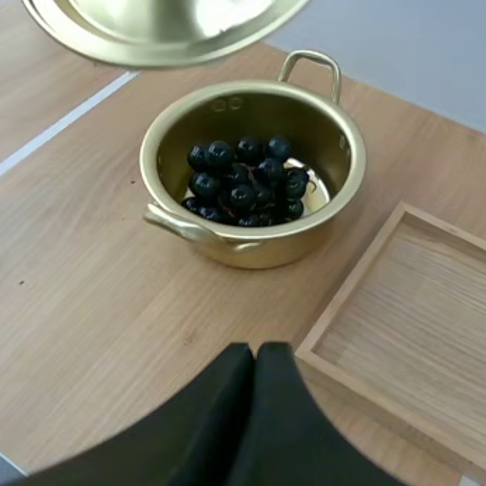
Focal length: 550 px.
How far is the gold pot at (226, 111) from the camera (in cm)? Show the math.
Real size ≈ 15.6 cm
Opposite edges: (219, 85), (290, 262)
Size in pixels = sqrt((290 - 219)^2 + (262 - 85)^2) = 191 px
Distance from the camera = focal length * real size / size in pixels = 550 * 15.6 / 191 = 44.9 cm
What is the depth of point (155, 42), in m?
0.25
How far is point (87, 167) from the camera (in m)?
0.47
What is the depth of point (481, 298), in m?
0.41
